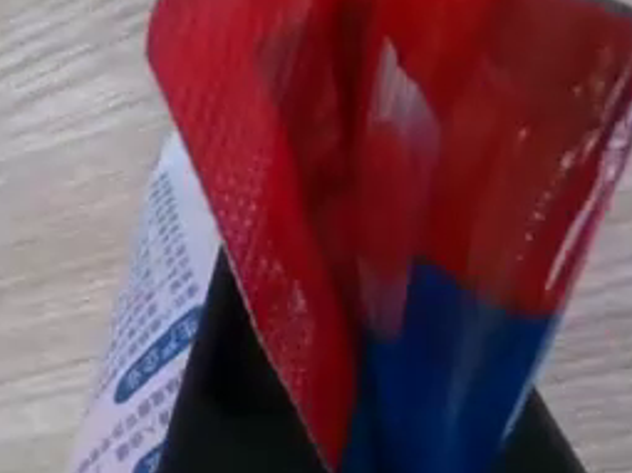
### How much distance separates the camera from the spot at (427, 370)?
0.07m.

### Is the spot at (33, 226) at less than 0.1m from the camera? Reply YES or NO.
NO.

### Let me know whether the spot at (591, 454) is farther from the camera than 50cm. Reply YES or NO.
NO.

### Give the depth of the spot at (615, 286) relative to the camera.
0.21m.

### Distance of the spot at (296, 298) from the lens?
0.07m.

